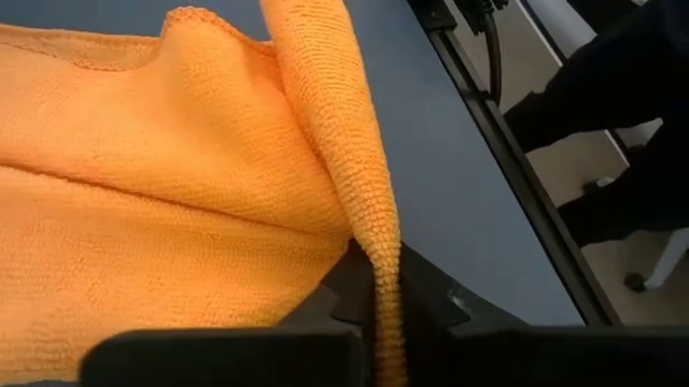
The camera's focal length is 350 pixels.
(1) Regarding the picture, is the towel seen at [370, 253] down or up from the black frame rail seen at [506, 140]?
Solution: Down
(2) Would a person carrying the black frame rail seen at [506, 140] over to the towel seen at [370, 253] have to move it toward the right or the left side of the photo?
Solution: Left
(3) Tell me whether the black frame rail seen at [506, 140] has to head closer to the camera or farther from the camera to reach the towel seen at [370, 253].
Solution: Closer
